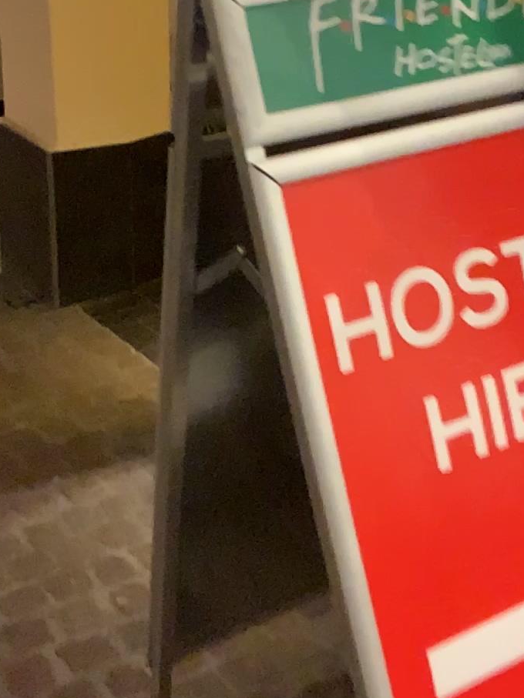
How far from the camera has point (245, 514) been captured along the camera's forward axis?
7.56 feet

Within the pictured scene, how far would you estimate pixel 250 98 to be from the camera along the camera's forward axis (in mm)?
1283

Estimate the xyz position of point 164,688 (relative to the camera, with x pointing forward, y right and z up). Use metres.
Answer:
(2.06, -0.16, -0.56)

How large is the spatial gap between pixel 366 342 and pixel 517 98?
0.37 metres

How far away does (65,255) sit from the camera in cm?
365

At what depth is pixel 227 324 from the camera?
8.59ft

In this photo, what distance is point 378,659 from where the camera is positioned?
139cm

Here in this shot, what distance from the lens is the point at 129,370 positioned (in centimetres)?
330

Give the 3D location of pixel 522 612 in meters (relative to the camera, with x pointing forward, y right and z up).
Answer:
(1.50, 0.31, -0.31)

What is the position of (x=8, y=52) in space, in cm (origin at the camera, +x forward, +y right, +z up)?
(345, -73, 85)

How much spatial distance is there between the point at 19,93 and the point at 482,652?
96.7 inches

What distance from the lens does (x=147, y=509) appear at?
2558 millimetres

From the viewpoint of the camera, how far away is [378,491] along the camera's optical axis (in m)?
1.38

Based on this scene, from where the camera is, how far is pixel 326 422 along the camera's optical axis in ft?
4.39
